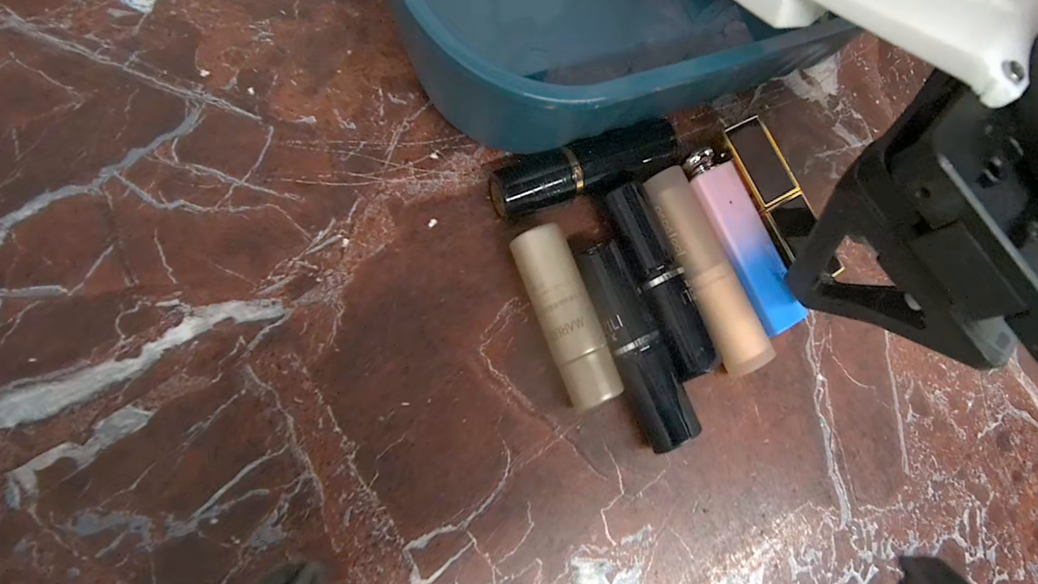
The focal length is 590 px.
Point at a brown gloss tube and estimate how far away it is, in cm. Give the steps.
Pixel: (718, 295)
Edges: (657, 173), (755, 369)
Size in pixels = sqrt((755 - 657)**2 + (369 - 173)**2) = 219 px
Physical size ~ 8.3 cm
Distance = focal length * physical size / size in pixels = 590 * 8.3 / 219 = 22.4 cm
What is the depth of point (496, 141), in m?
0.216
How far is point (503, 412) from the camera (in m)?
0.213
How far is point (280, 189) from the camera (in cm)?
20.7
